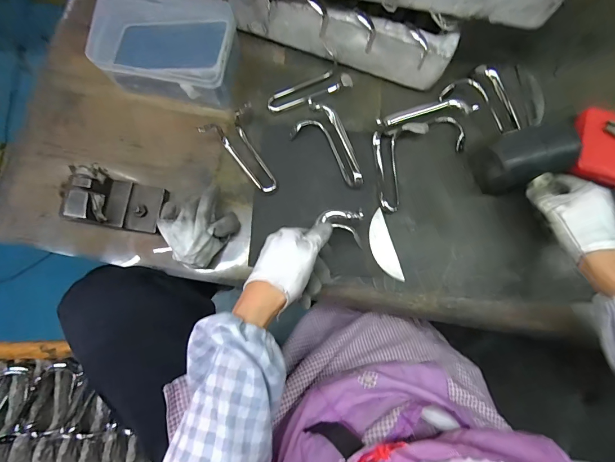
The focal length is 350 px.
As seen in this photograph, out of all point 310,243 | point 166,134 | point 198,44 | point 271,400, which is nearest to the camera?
point 271,400

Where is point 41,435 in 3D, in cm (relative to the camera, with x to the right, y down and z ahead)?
(-41.2, 31.6, 55.0)

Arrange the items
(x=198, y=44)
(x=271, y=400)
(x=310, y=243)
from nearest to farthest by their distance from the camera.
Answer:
1. (x=271, y=400)
2. (x=310, y=243)
3. (x=198, y=44)

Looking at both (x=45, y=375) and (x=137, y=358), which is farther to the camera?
(x=45, y=375)

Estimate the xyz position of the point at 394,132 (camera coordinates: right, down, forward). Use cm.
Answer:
(12.4, -14.1, 50.7)

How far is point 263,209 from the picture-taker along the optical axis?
0.480 metres

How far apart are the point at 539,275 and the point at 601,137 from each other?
0.214m

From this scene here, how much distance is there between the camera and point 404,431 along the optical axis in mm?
364

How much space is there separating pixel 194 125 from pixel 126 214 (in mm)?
159

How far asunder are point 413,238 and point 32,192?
20.85 inches

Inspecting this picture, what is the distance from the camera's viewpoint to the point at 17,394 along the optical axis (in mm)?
578

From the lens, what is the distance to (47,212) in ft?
1.636

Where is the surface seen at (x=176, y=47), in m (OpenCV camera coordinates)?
(-0.174, -0.244, 0.471)

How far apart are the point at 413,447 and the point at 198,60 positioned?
1.606ft

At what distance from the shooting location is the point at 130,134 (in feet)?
1.711

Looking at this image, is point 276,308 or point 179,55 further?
point 179,55

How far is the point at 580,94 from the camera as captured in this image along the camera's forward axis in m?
0.555

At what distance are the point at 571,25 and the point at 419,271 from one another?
1.436 feet

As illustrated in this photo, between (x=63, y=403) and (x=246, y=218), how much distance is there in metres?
0.433

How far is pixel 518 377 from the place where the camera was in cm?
126.9

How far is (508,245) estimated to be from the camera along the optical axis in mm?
482

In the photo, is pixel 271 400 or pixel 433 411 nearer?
pixel 271 400

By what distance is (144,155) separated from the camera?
1.685 feet
